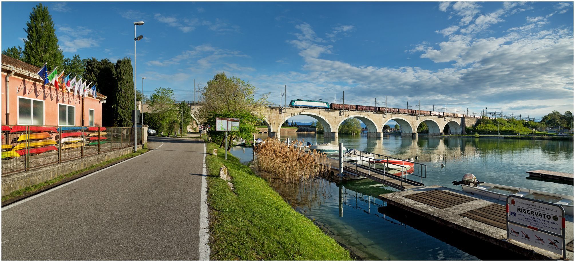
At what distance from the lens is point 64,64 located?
127 feet

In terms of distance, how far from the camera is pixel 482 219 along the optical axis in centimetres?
694

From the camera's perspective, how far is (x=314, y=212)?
9.09 metres

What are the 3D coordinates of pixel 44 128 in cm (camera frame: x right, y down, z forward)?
(-853, -7, 876)

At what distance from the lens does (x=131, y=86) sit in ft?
98.4

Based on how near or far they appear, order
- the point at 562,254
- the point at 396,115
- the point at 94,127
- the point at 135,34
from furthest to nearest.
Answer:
the point at 396,115, the point at 135,34, the point at 94,127, the point at 562,254

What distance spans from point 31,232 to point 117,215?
1.24 metres

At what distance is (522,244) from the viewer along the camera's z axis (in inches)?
215

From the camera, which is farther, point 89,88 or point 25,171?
point 89,88

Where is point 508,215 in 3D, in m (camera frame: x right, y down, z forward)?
(4.76, 1.82, 5.39)

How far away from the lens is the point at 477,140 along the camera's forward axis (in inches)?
2345

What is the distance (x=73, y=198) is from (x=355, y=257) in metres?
7.03

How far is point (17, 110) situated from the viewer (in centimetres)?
1253

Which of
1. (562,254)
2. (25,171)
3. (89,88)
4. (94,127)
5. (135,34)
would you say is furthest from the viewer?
(89,88)

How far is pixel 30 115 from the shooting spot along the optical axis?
13.4 metres

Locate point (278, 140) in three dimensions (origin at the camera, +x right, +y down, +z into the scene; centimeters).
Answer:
(-62, 61, 1664)

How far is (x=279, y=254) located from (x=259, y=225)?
1.16 m

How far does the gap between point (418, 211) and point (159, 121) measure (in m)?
45.3

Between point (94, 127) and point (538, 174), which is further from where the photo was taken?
point (538, 174)

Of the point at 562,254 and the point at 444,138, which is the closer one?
the point at 562,254

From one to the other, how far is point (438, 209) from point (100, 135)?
1512cm

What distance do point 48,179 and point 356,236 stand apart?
9488mm

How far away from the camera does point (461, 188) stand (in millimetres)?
13141
